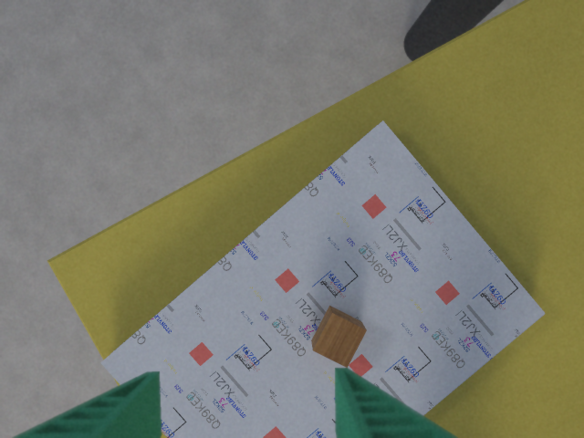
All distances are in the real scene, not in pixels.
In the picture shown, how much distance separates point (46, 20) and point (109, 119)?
25.0 cm

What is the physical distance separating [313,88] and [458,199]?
32.89 inches

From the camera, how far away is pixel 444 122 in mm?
368

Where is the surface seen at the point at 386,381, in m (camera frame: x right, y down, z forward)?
(0.063, 0.109, 0.355)

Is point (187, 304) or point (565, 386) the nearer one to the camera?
point (187, 304)

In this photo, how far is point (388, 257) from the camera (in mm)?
351

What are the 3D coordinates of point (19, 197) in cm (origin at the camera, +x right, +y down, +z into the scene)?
(-59.7, -4.7, 116.6)

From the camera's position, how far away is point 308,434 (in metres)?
0.356

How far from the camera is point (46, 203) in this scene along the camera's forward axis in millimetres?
1167

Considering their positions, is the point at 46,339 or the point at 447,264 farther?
the point at 46,339

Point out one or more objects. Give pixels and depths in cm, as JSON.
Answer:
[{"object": "block", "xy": [338, 336], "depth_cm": 33.0}, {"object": "book", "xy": [349, 263], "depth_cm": 35.1}]

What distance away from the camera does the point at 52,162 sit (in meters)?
1.163

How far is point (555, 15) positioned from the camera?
36.5 centimetres

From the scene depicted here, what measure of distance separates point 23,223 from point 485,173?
42.48 inches

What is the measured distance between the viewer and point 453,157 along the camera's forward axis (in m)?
0.369

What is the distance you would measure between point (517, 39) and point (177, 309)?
0.969 ft

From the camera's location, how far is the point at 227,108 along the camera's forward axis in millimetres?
1159
